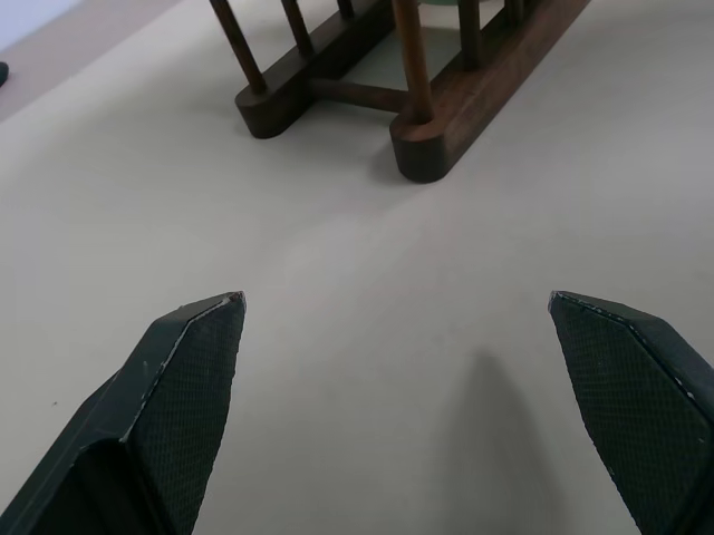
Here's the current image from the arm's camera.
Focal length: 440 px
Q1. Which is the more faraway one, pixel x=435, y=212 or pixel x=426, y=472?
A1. Pixel x=435, y=212

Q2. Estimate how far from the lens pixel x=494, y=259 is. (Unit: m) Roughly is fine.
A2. Roughly 0.14 metres

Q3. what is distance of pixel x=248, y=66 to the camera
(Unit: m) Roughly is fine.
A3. Roughly 0.20 metres

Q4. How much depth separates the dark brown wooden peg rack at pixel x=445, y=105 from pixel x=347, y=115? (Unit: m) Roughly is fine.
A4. Roughly 0.05 metres

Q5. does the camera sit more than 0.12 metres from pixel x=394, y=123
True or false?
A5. True

